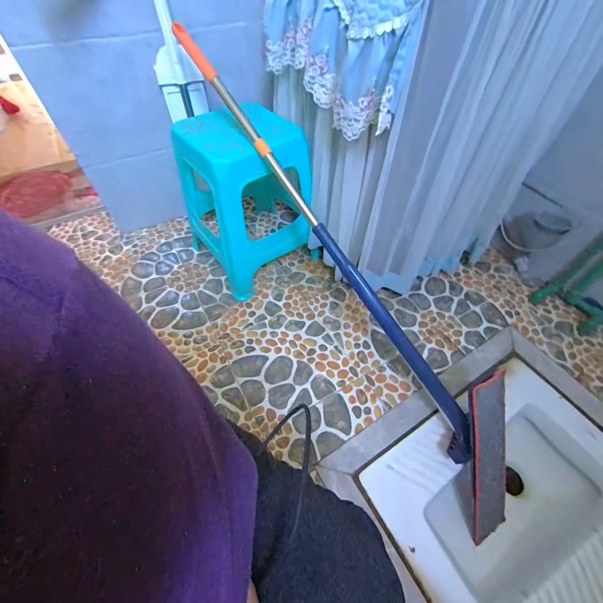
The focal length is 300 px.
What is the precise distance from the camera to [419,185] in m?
0.713

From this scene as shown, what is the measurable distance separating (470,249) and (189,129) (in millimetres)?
994

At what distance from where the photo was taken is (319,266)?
44.17 inches

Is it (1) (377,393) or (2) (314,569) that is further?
(1) (377,393)

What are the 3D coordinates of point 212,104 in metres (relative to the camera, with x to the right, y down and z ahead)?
(-0.292, -0.646, 0.969)

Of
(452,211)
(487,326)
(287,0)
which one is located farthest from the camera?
(487,326)

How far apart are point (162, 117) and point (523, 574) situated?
158.8 centimetres

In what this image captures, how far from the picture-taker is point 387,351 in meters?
0.906

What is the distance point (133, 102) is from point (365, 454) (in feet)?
4.048

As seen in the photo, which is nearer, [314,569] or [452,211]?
[314,569]

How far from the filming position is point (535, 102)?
2.170 ft

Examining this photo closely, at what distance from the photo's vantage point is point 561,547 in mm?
683

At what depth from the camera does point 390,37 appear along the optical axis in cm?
50.1

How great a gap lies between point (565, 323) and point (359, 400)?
0.758 m

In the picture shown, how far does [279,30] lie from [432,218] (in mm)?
597

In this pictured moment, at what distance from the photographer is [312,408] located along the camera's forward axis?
2.562 feet

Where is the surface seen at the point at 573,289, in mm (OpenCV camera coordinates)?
(946, -41, 1029)

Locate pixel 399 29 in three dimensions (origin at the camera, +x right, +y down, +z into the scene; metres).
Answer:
(0.163, -0.451, 0.489)

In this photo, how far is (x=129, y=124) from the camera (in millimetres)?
972

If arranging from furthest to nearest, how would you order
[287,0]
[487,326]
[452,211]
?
[487,326] > [452,211] > [287,0]

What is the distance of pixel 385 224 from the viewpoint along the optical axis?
802mm

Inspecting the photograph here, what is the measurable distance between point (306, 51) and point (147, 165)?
2.331ft
